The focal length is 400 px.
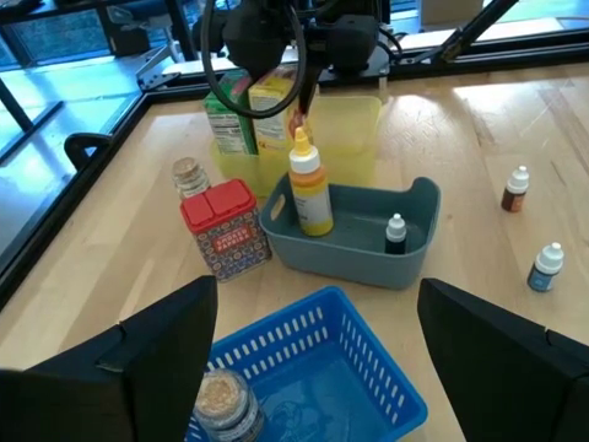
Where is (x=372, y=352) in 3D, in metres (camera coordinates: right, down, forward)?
(0.053, 0.090, 0.271)

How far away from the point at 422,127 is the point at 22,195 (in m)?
2.313

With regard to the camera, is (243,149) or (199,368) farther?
(243,149)

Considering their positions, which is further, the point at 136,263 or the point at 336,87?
the point at 336,87

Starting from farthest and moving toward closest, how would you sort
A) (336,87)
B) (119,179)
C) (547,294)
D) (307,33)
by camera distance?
(336,87) > (119,179) > (307,33) > (547,294)

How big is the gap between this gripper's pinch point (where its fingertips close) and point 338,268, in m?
0.254

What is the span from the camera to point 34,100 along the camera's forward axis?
9.977 feet

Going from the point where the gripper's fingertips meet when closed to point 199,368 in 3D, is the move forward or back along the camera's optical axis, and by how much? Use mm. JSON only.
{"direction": "back", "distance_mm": 19}

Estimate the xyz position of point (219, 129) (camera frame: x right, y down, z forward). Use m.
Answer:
(-0.084, -0.101, 0.439)

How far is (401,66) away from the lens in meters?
0.622

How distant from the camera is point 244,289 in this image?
0.390m

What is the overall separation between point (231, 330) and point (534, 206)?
0.323m

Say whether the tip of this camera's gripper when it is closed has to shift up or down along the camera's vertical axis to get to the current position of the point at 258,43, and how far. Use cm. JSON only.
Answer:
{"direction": "up", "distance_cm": 17.5}

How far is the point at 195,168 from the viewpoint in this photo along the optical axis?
454mm

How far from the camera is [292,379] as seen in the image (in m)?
0.313

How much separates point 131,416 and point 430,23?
285.5cm

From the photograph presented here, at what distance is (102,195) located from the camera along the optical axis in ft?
1.774

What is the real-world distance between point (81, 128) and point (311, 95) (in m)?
2.655

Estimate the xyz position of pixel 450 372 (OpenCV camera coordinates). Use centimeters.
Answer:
(3.5, 3.4, 9.1)

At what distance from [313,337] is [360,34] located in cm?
26.7

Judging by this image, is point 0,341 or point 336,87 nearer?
point 0,341

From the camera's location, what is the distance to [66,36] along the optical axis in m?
3.373

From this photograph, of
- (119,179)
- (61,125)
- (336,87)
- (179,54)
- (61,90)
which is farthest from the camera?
(61,90)

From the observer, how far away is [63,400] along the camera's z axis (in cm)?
4.3

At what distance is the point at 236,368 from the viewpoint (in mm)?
300

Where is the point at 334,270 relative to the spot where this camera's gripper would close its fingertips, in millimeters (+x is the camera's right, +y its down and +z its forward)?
(30, 25, 256)

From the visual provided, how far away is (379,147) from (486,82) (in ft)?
0.701
